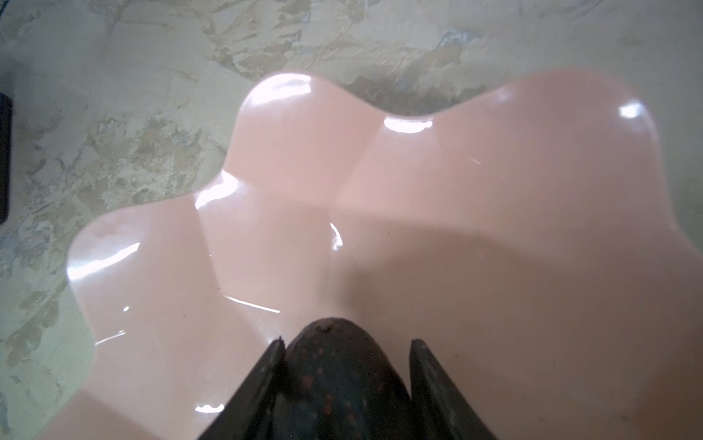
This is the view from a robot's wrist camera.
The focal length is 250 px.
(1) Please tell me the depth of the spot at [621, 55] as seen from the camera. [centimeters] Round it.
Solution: 14 centimeters
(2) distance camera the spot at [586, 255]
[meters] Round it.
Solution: 0.09 meters
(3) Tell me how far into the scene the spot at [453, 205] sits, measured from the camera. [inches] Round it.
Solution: 4 inches
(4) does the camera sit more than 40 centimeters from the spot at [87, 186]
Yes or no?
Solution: no
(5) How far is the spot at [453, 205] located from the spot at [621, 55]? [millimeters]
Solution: 133 millimeters
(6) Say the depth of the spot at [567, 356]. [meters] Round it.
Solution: 0.10 meters
